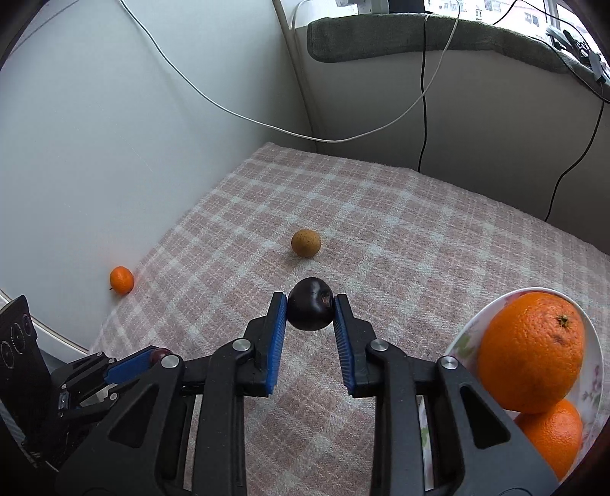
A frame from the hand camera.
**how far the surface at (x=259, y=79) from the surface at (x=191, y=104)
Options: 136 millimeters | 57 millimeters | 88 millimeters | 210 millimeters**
136 millimeters

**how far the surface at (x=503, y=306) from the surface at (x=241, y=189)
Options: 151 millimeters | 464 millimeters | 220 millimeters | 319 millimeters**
319 millimeters

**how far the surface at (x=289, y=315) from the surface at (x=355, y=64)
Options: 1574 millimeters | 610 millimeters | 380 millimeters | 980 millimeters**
380 millimeters

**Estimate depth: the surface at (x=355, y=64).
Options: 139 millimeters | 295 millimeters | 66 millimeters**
295 millimeters

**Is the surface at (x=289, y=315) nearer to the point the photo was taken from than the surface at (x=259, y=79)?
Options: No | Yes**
Yes

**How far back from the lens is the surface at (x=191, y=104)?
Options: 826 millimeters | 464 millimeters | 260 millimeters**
260 millimeters

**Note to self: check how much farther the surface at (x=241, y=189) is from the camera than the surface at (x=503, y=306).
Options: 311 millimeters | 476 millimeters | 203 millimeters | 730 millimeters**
203 millimeters

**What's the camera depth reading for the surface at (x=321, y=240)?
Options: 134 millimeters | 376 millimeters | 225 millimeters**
225 millimeters

